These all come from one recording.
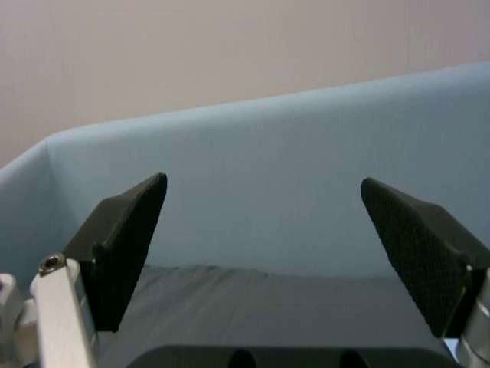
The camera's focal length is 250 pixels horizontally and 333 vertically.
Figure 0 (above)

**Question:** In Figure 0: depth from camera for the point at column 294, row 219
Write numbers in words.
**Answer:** Twenty-six inches.

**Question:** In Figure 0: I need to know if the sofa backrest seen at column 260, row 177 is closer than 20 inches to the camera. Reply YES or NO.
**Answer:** NO.

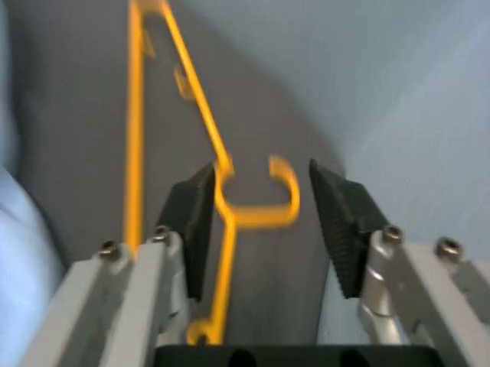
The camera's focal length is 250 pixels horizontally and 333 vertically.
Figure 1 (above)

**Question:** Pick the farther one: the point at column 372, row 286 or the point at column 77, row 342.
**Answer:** The point at column 372, row 286.

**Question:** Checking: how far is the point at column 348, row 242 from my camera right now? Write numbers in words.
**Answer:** Four inches.

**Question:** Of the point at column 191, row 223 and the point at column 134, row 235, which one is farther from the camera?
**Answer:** The point at column 134, row 235.

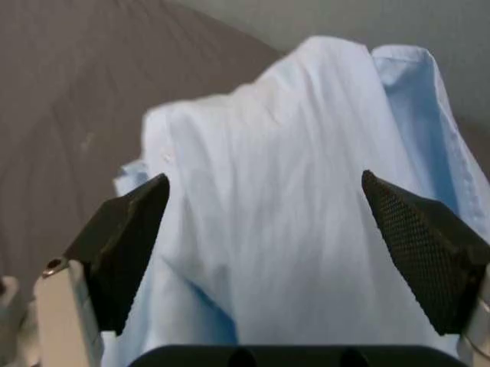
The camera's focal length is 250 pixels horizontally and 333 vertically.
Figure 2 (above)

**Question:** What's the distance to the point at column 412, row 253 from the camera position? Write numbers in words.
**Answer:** Four inches.

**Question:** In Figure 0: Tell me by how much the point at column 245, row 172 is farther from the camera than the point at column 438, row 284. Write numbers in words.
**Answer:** Twenty-three inches.

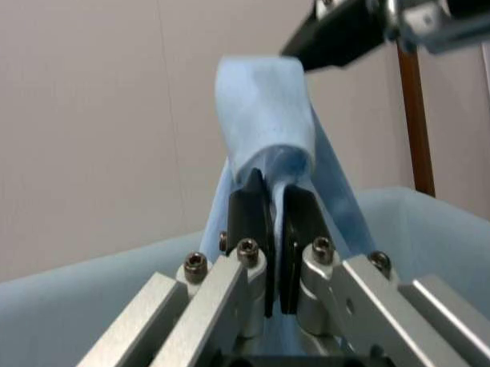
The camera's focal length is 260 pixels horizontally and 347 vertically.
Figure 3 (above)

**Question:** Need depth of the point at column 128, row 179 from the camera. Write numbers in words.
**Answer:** Twenty-five inches.

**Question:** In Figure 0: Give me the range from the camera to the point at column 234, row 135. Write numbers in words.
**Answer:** Twenty-six inches.

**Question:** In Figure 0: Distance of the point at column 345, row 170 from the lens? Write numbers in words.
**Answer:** Twenty-four inches.

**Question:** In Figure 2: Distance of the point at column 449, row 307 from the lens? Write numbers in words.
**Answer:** Three inches.

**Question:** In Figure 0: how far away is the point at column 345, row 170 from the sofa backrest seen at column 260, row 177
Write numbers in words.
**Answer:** Eight inches.

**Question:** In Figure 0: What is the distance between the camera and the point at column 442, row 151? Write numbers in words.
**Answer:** Twenty-one inches.

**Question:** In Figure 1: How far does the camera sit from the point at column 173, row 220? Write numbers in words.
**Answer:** Four inches.

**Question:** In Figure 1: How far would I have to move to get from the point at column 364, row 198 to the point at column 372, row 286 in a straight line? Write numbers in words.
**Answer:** One inch.

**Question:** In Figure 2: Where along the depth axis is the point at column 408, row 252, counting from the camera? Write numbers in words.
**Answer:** Four inches.

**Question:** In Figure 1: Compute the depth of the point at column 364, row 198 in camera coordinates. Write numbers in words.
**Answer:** Four inches.

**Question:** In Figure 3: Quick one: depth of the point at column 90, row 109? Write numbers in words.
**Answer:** Twenty-five inches.

